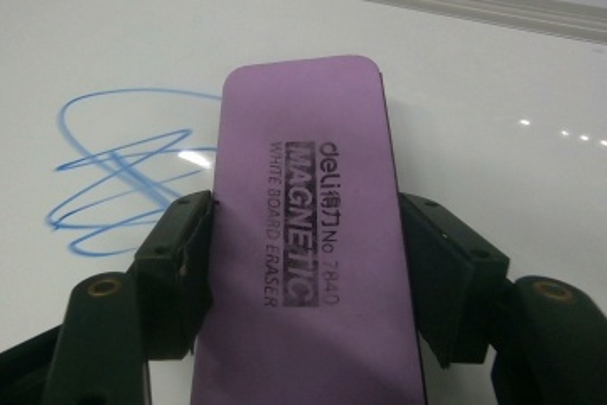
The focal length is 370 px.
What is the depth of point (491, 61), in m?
0.145
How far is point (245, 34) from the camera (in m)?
0.171
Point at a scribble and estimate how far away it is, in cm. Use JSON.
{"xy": [120, 162], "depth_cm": 15.1}
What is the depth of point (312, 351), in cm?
7.6
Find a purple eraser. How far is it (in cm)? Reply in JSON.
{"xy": [307, 341], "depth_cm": 7.7}
